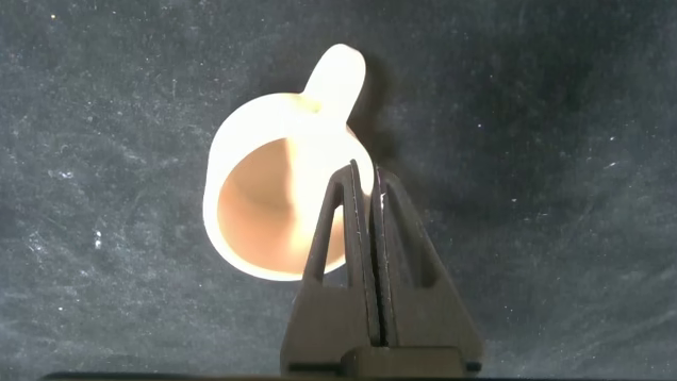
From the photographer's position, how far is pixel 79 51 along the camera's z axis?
0.11 m

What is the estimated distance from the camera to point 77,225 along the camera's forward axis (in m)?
0.15

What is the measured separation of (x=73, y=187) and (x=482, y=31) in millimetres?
166

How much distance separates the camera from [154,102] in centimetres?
12.2

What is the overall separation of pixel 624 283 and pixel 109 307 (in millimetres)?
273

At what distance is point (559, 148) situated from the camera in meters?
0.14

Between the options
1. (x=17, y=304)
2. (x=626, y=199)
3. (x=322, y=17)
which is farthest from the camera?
(x=17, y=304)

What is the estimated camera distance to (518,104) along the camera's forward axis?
0.13 metres

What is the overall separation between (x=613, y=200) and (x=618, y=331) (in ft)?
0.34

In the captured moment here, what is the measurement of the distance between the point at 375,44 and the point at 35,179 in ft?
0.47

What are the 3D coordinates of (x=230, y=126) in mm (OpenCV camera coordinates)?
(-39, -23, 123)

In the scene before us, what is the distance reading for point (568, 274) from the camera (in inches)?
6.93

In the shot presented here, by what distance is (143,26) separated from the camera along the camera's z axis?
0.353 ft

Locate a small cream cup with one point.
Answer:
[277, 201]

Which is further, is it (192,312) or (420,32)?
(192,312)

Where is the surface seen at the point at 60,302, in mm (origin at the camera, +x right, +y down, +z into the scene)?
(-148, 60, 180)

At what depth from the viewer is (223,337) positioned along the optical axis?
200 mm

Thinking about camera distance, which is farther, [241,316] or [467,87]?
[241,316]
